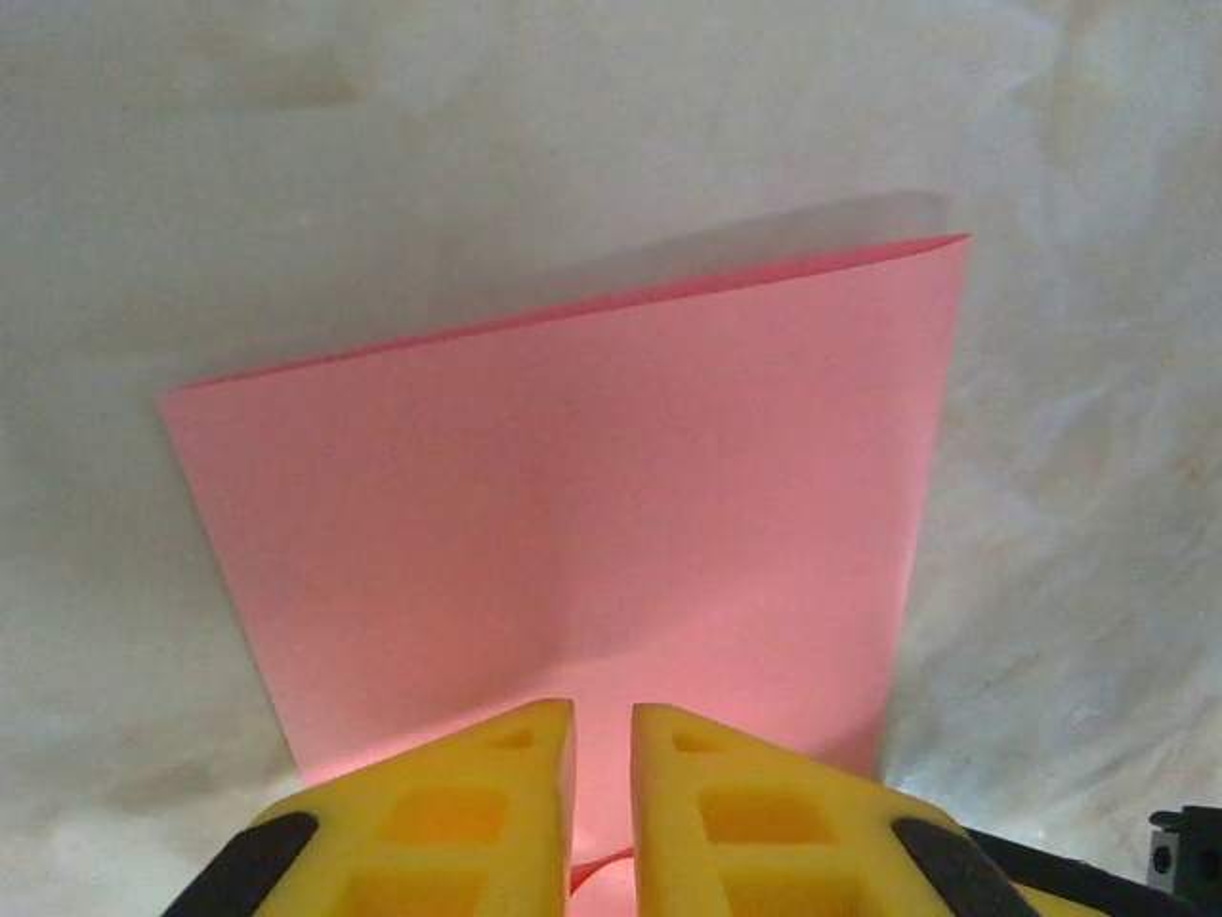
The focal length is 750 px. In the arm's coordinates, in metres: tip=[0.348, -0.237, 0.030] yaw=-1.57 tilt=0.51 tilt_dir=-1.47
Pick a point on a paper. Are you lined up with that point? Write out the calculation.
Paper: pixel (617, 501)
Spot straight below the gripper: (560, 681)
Offset right in the picture: about 0.008 m
Offset up in the picture: about 0.027 m
Picture right, in the arm's axes = (cos(yaw), sin(yaw)) = (cos(-1.57), sin(-1.57)) = (0.001, -1.000)
Picture up, in the arm's axes = (-sin(yaw), cos(yaw)) = (1.000, 0.001)
Move = offset right * picture right + offset up * picture up = 0.008 * (0.001, -1.000) + 0.027 * (1.000, 0.001) = (0.027, -0.008) m
Goal = tip + move = (0.348, -0.237) + (0.027, -0.008) = (0.375, -0.245) m
Distance to move = sqrt(0.027^2 + (-0.008)^2) = 0.028 m
Lined up (within 0.02 m)? 0.028 >= 0.02, so no
